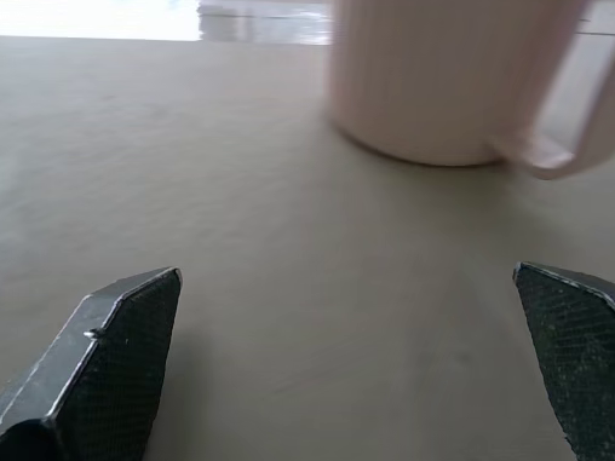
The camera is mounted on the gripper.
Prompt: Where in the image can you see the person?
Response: not in the image

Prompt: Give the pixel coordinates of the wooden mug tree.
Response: no wooden mug tree in this image

